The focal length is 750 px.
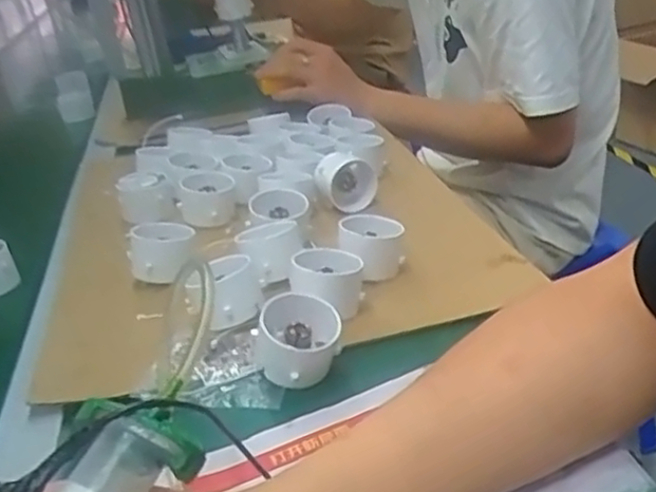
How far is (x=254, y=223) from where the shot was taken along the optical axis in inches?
24.57

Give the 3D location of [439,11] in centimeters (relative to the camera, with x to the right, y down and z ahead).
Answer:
(15.8, -33.1, 105.6)

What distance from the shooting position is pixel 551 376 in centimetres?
35.9

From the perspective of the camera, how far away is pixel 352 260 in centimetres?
54.2

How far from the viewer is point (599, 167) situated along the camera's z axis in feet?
3.636

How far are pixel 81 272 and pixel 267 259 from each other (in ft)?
0.559

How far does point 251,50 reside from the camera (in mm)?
1143

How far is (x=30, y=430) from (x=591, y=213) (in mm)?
890

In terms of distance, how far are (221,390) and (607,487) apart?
236 millimetres

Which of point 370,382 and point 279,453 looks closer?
point 279,453

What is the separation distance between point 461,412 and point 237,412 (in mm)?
167

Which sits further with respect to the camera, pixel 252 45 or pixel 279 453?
pixel 252 45

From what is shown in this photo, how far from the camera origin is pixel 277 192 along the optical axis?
659 mm

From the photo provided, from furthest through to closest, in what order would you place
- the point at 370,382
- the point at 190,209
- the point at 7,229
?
the point at 7,229 → the point at 190,209 → the point at 370,382

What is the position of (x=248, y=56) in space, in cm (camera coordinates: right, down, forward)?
(-11.8, -28.3, 113.6)

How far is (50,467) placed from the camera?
0.873 ft

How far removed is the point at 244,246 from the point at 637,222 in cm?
198.0

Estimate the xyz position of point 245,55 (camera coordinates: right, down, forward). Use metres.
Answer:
(-0.124, -0.288, 1.148)

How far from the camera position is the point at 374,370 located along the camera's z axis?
18.78 inches

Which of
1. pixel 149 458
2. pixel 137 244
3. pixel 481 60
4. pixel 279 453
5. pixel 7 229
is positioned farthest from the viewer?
pixel 7 229

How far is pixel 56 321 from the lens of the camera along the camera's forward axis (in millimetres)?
583

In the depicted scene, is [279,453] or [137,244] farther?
[137,244]

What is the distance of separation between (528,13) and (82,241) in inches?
22.17
